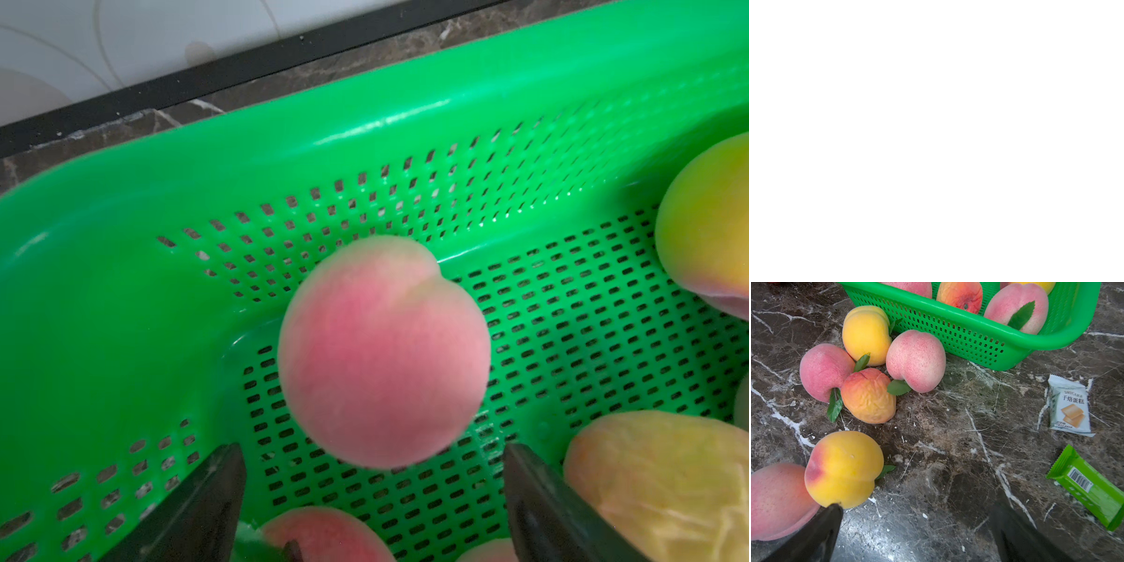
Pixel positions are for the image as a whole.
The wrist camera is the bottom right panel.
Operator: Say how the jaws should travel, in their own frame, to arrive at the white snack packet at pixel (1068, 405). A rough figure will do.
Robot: 8 inches to the right, 0 inches up, 6 inches forward
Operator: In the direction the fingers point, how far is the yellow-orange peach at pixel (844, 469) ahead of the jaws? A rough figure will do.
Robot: roughly 2 inches
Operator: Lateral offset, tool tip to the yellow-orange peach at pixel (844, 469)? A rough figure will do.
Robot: 3 inches to the left
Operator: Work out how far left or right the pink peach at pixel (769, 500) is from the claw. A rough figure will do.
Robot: 6 inches to the left
